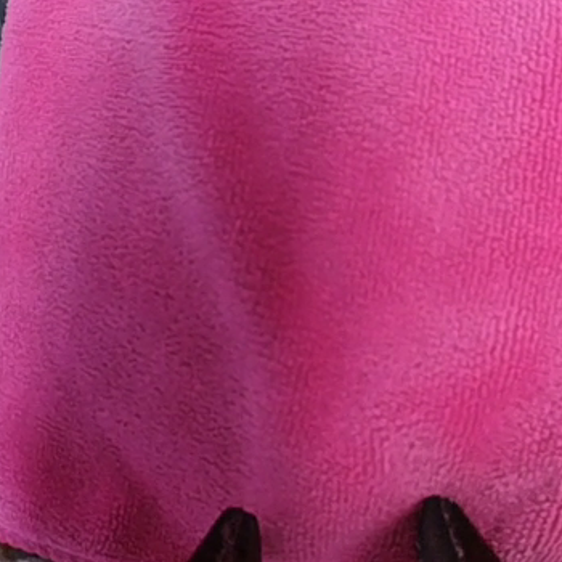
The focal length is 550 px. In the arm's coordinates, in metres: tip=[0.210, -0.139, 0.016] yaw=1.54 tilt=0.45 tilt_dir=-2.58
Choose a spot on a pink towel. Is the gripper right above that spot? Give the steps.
Pink towel: at (358, 153)
Where the gripper would land: (341, 528)
Gap right in the image ≈ 0.004 m
Gap up in the image ≈ 0.067 m
Image right, in the arm's axes = (cos(yaw), sin(yaw)) = (cos(1.54), sin(1.54)) = (0.031, 1.000)
Image up, in the arm's axes = (-sin(yaw), cos(yaw)) = (-1.000, 0.031)
Move = gap right * image right + gap up * image up = 0.004 * (0.031, 1.000) + 0.067 * (-1.000, 0.031) = (-0.067, 0.006) m
New position = tip + move = (0.210, -0.139) + (-0.067, 0.006) = (0.143, -0.133) m
Distance to move = sqrt((-0.067)^2 + 0.006^2) = 0.067 m
Lined up (within 0.02 m)? 0.067 >= 0.02, so no
